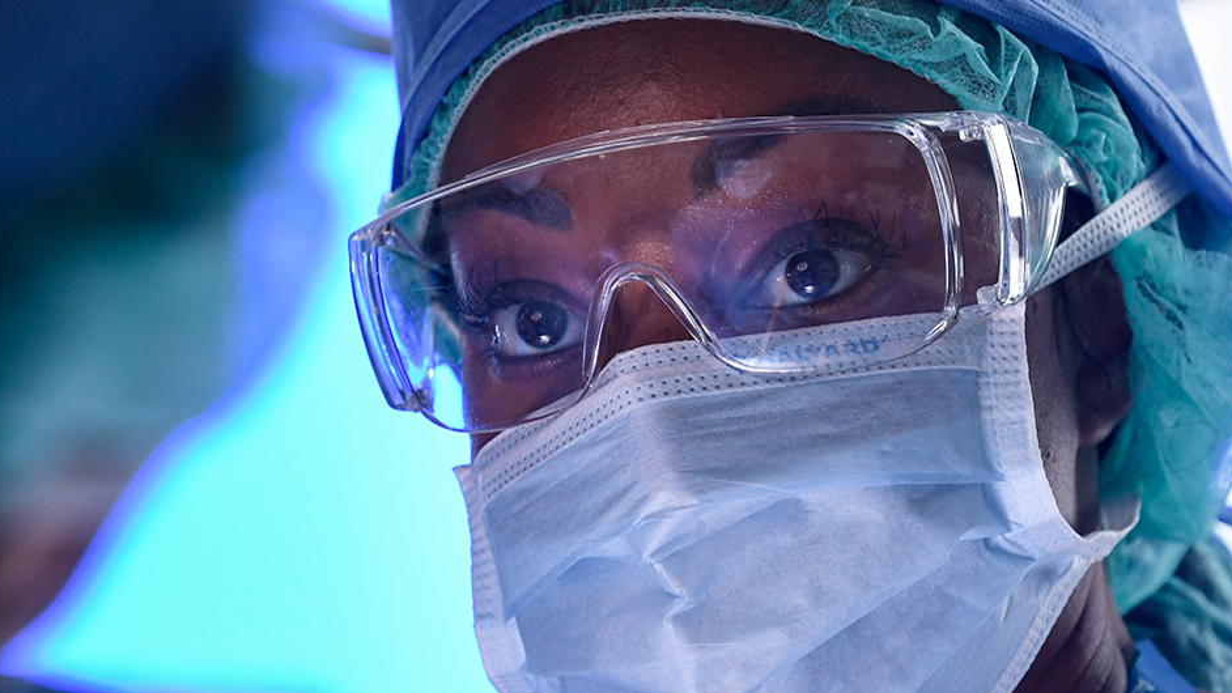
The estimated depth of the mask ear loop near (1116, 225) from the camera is 38.1 cm.
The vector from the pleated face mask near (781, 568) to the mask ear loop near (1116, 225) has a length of 10.4 cm.
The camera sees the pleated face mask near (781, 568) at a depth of 35.6 cm.
